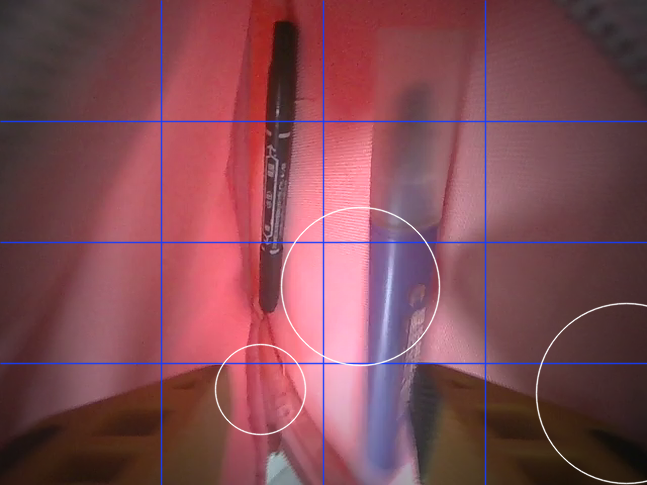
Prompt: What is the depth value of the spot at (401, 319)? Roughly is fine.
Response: About 0.10 m.

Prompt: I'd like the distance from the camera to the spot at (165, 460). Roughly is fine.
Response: About 0.06 m.

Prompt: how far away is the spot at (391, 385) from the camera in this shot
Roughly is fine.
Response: About 0.11 m.

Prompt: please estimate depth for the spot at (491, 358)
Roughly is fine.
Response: About 0.10 m.

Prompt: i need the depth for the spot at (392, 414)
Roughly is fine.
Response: About 0.12 m.

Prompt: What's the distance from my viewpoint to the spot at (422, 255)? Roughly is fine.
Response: About 0.10 m.

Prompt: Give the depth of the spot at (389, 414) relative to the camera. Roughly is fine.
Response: About 0.12 m.

